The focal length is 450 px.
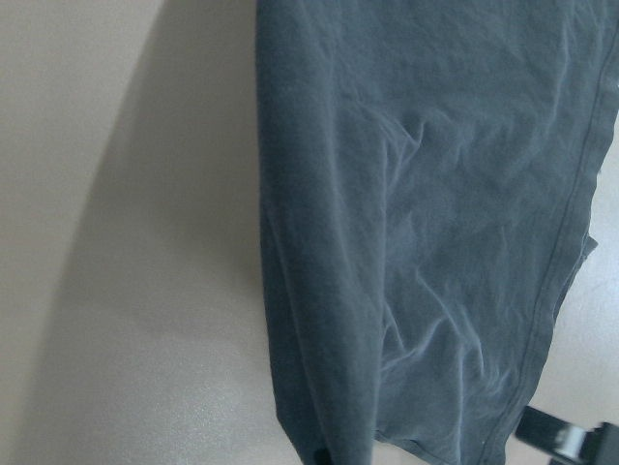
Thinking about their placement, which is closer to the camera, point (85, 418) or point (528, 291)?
point (85, 418)

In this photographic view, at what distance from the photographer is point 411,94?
280 mm

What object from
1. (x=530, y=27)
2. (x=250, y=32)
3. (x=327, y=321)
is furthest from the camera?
(x=530, y=27)

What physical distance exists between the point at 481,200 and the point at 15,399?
0.294m

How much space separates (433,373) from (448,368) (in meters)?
0.013

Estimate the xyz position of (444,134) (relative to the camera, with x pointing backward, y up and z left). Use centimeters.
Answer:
(-29.5, 6.6, -8.8)

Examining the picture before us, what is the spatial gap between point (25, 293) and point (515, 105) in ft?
1.076

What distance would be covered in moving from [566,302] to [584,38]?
224 millimetres

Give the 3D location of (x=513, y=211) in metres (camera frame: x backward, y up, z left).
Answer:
(-0.338, 0.018, -0.152)

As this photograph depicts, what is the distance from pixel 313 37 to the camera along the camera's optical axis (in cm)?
23.5

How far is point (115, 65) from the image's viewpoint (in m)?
0.196

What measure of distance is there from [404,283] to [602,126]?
0.252 m

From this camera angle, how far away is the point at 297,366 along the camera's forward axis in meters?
0.179

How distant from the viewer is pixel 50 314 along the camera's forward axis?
19.2 cm

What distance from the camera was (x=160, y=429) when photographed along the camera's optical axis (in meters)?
0.220

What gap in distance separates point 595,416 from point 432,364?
0.257m

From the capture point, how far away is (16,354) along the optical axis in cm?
18.7

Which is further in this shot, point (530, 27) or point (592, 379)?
point (592, 379)

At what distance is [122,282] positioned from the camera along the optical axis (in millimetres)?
206

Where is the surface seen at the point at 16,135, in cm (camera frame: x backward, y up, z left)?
(-18.0, 4.0, 11.8)

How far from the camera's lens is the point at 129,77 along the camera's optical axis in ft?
0.654

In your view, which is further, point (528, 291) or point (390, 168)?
point (528, 291)

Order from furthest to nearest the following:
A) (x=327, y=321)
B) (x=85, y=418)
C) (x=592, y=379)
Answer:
(x=592, y=379) → (x=85, y=418) → (x=327, y=321)
